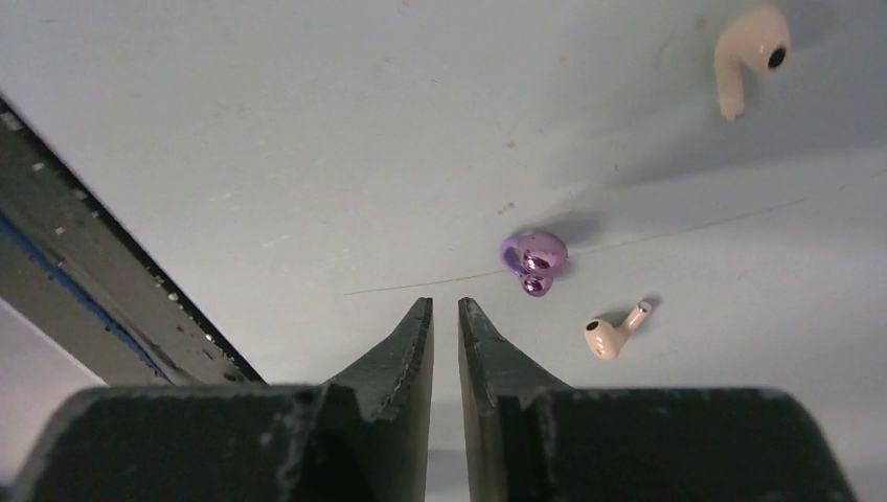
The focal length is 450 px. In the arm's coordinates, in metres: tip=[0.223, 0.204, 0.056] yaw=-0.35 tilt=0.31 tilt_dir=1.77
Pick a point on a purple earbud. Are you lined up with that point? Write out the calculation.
Purple earbud: pixel (533, 251)
Where the gripper would land: (463, 232)
Error right in the image ~ 0.028 m
Error up in the image ~ 0.000 m
Image right, in the arm's axes = (cos(yaw), sin(yaw)) = (cos(-0.35), sin(-0.35)) = (0.939, -0.343)
Image up, in the arm's axes = (-sin(yaw), cos(yaw)) = (0.343, 0.939)
Move = error right * image right + error up * image up = 0.028 * (0.939, -0.343) + 0.000 * (0.343, 0.939) = (0.026, -0.010) m
Goal = tip + move = (0.223, 0.204) + (0.026, -0.010) = (0.249, 0.194) m
Distance to move = sqrt(0.026**2 + (-0.010)**2) = 0.028 m
Lined up (within 0.02 m)? 0.028 >= 0.02, so no
